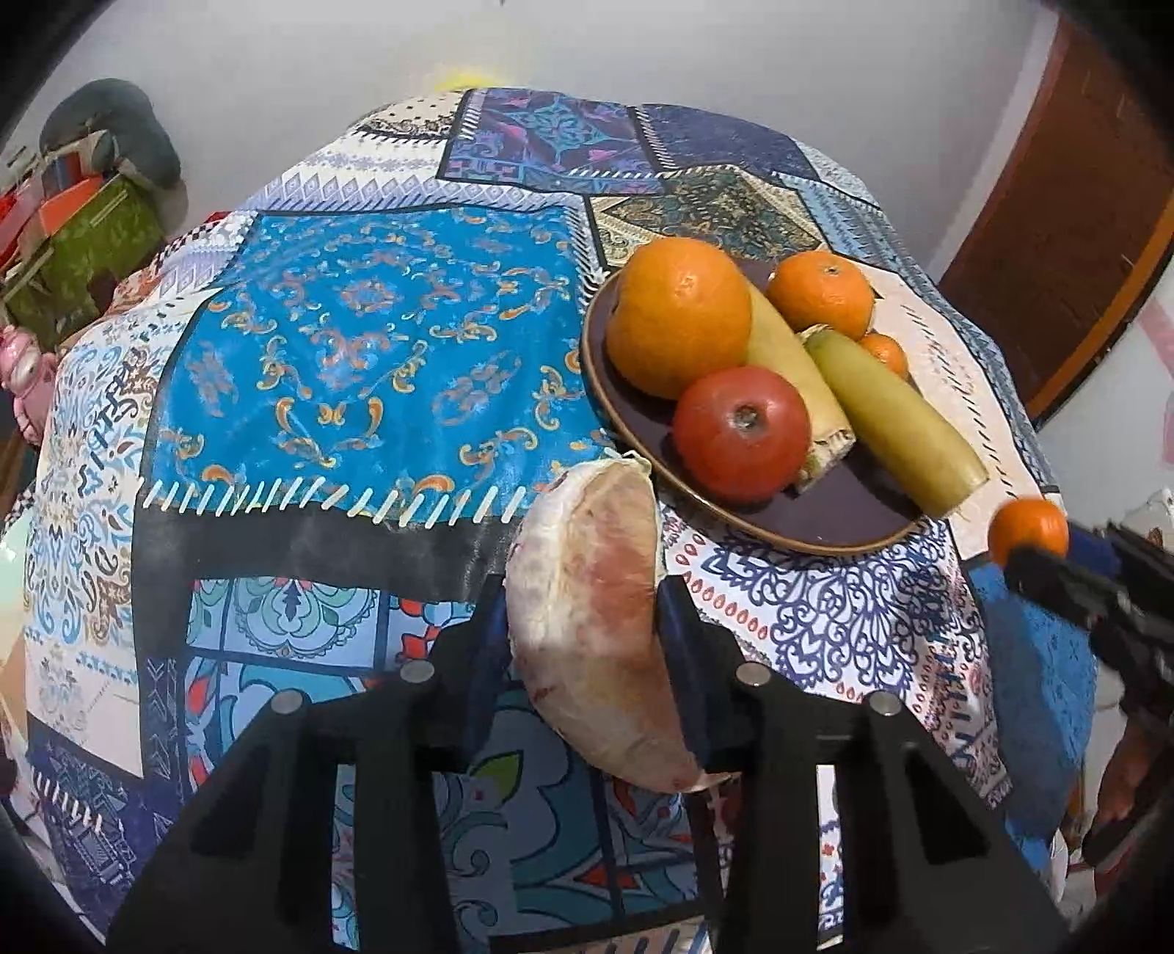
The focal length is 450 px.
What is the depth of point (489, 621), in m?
0.098
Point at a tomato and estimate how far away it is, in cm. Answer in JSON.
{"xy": [739, 422], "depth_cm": 13.7}
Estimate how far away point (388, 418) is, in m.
0.170
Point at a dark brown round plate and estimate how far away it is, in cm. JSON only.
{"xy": [853, 511], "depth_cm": 17.2}
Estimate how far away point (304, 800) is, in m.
0.045
